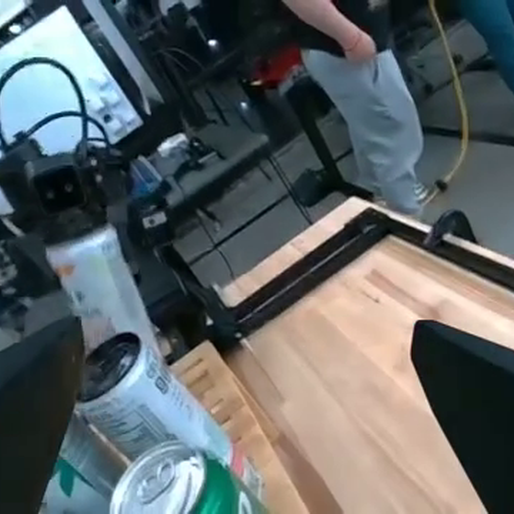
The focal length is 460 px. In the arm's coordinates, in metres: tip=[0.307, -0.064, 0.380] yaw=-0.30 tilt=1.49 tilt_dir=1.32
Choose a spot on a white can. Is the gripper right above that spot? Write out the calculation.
White can: at (139, 406)
Going straight down, the gripper lands: below the picture
Gap right in the picture ≈ -0.114 m
Gap up in the picture ≈ 0.111 m
Picture right, in the arm's axes = (cos(yaw), sin(yaw)) = (cos(-0.30), sin(-0.30)) = (0.955, -0.296)
Picture up, in the arm's axes = (-sin(yaw), cos(yaw)) = (0.296, 0.955)
Move = gap right × picture right + gap up × picture up = -0.114 × (0.955, -0.296) + 0.111 × (0.296, 0.955) = (-0.076, 0.140) m
New position = tip + move = (0.307, -0.064) + (-0.076, 0.140) = (0.231, 0.076) m
Distance to move = √((-0.076)² + 0.140²) = 0.159 m
Lined up (within 0.02 m)? 0.159 ≥ 0.02, so no
